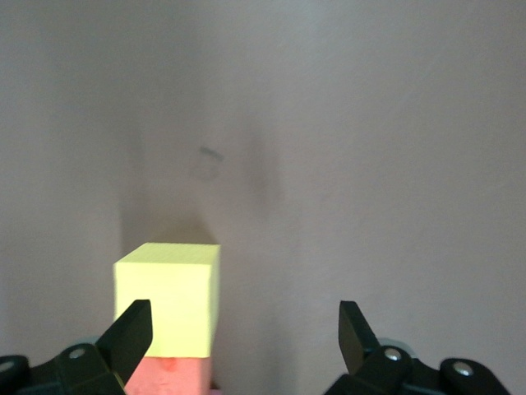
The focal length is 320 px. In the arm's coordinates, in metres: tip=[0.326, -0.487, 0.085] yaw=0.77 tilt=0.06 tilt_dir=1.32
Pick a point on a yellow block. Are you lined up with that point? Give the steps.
Yellow block: at (168, 291)
Spot straight below the gripper: (247, 270)
Offset right in the picture ≈ -0.047 m
Offset up in the picture ≈ 0.006 m (measured parallel to the ground, though from here the point appears below the landing spot)
Picture right, in the arm's axes = (cos(yaw), sin(yaw)) = (cos(0.77), sin(0.77)) = (0.718, 0.696)
Picture up, in the arm's axes = (-sin(yaw), cos(yaw)) = (-0.696, 0.718)
Move = offset right × picture right + offset up × picture up = -0.047 × (0.718, 0.696) + 0.006 × (-0.696, 0.718) = (-0.038, -0.028) m
Target = tip + move = (0.326, -0.487) + (-0.038, -0.028) = (0.288, -0.515) m
Distance to move = √((-0.038)² + (-0.028)²) = 0.047 m
Lined up (within 0.02 m)? 0.047 ≥ 0.02, so no
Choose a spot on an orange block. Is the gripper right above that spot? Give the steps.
Orange block: at (168, 378)
Spot straight below the gripper: (247, 270)
Offset right in the picture ≈ -0.049 m
Offset up in the picture ≈ -0.050 m
Picture right, in the arm's axes = (cos(yaw), sin(yaw)) = (cos(0.77), sin(0.77)) = (0.718, 0.696)
Picture up, in the arm's axes = (-sin(yaw), cos(yaw)) = (-0.696, 0.718)
Move = offset right × picture right + offset up × picture up = -0.049 × (0.718, 0.696) + (-0.050) × (-0.696, 0.718) = (0.000, -0.070) m
Target = tip + move = (0.326, -0.487) + (0.000, -0.070) = (0.326, -0.557) m
Distance to move = √(0.000² + (-0.070)²) = 0.070 m
Lined up (within 0.02 m)? 0.070 ≥ 0.02, so no
